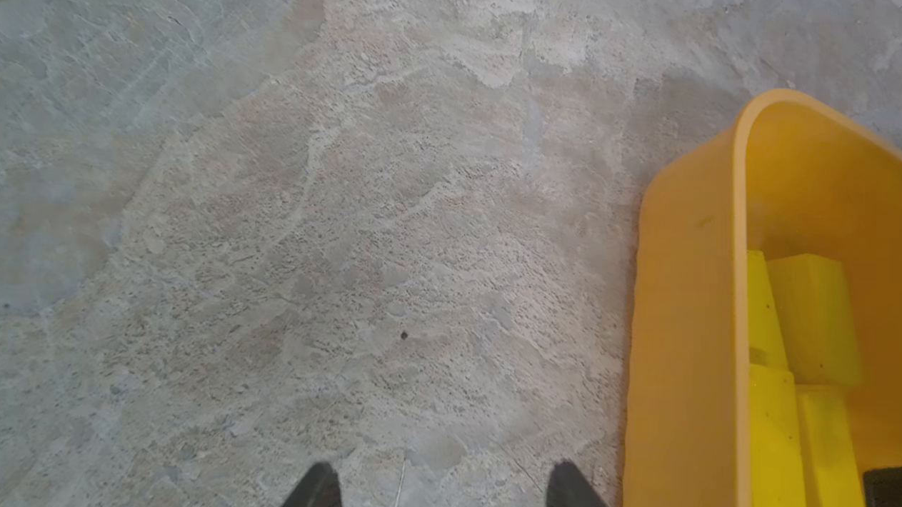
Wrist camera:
Along the gripper's pointing direction, the tub located at 685,313 lies ahead of the fingertips by 85 millimeters.
Lining my fingers up with the tub located at 685,313 takes a sideways move of 93 millimeters right.
